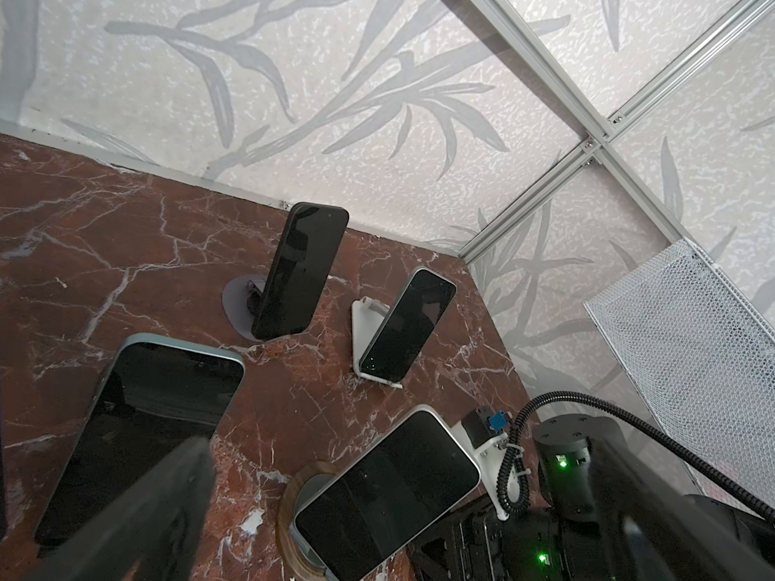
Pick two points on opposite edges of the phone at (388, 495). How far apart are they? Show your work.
Real size ≈ 14.5 cm
Endpoints: (318, 556), (455, 439)
Size in pixels = √((455 - 318)² + (556 - 439)²) = 180 px
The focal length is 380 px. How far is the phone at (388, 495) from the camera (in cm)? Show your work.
Distance = focal length · real size / size in pixels = 380 · 14.5 / 180 = 30.6 cm
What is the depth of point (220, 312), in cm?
41.9
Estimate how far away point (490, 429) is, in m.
0.393
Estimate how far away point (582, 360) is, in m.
0.741
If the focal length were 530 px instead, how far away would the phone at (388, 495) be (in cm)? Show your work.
Distance = focal length · real size / size in pixels = 530 · 14.5 / 180 = 42.7 cm
